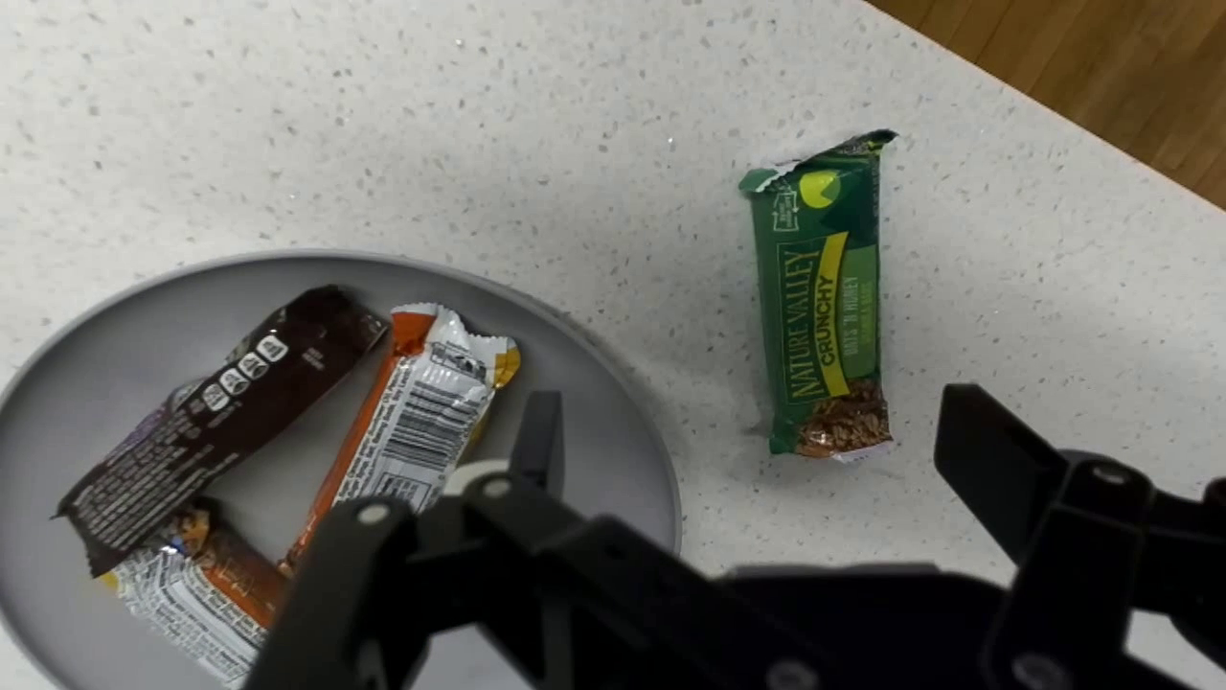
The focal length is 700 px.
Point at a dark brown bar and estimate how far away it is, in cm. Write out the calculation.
Position in the image: (230, 422)
Endpoints: (78, 533), (358, 303)
Apparent size = sqrt((358 - 78)^2 + (533 - 303)^2) = 362 px
Physical size ≈ 12.6 cm
Distance = focal length * physical size / apparent size = 700 * 12.6 / 362 = 24.4 cm
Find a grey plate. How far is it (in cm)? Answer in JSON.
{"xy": [614, 459], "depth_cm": 28.7}
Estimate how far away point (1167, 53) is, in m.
1.181
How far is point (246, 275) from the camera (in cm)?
23.1
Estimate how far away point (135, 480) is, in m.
0.233
